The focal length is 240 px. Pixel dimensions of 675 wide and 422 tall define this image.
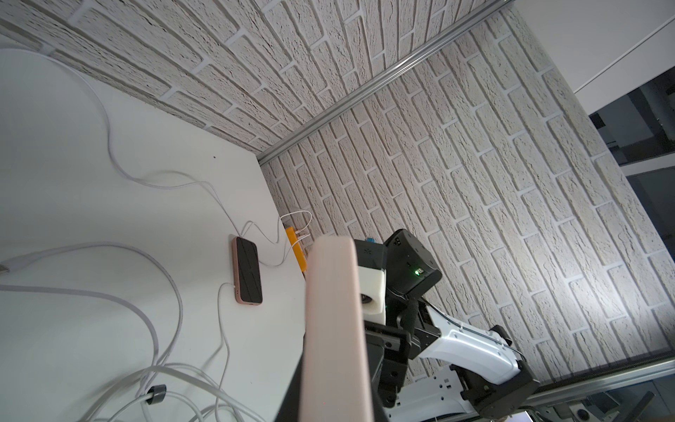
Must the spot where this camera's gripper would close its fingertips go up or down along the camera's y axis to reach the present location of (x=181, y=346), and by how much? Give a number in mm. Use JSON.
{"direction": "down", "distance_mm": 129}

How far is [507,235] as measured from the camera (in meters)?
0.689

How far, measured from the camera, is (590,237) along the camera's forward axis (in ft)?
2.082

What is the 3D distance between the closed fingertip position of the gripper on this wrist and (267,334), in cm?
48.9

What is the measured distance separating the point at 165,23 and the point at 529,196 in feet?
2.996

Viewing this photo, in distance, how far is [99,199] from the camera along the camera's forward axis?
13.40 inches

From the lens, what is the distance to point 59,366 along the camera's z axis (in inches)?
9.51

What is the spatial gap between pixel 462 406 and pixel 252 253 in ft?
1.678

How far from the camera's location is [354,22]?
552 mm

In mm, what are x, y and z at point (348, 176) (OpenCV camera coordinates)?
(57, -134, 817)

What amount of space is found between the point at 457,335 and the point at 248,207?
0.562m

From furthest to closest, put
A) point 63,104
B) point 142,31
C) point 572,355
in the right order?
point 572,355 > point 142,31 > point 63,104

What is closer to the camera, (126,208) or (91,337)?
(91,337)

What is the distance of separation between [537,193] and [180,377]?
903mm

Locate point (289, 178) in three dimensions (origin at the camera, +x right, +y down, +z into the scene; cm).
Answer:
(-16.0, -13.4, 87.6)

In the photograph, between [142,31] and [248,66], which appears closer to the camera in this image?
[142,31]

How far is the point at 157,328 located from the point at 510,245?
0.845 metres

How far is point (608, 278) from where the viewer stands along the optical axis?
0.624 m

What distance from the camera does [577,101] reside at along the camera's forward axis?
2.109ft

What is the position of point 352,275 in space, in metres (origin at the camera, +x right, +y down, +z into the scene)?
(0.006, 0.018, 0.078)

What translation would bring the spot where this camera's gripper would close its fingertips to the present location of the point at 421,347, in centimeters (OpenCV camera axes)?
(11.5, 10.7, 21.1)

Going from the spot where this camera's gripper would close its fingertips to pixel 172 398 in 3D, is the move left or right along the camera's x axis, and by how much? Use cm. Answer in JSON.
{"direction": "left", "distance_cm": 21.3}

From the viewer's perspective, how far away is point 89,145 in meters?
0.360

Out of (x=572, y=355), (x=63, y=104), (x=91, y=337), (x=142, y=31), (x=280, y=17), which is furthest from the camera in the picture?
(x=572, y=355)

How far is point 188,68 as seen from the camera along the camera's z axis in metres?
0.471

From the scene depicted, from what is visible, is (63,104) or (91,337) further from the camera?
(63,104)

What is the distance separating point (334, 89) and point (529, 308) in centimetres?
83.1
